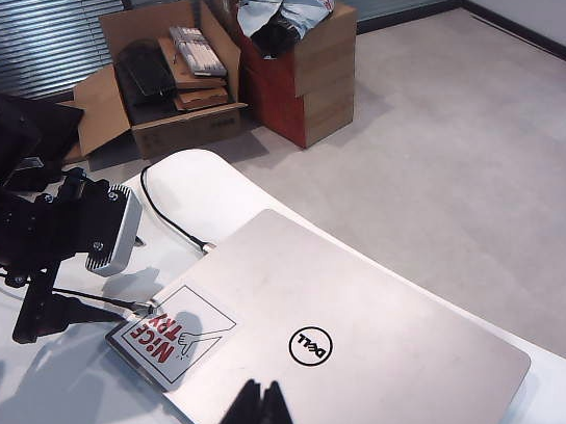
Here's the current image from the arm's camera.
With 12 o'clock as straight ahead, which is closer to the direction of the laptop for a viewer in front of the camera looking back at it: 9 o'clock or 3 o'clock?
Answer:
9 o'clock
Counting pixel columns from the left edge, does the laptop come before the middle column?
Answer:
No
